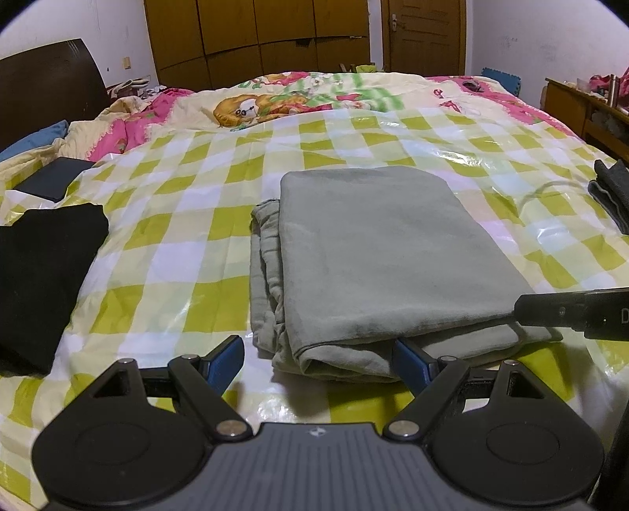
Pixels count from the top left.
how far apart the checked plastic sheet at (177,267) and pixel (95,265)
13.6 centimeters
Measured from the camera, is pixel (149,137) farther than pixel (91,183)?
yep
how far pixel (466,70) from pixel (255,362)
341.7 centimeters
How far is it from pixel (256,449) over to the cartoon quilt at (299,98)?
79.7 centimeters
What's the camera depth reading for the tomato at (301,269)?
I can't answer that: there isn't a tomato in the photo.
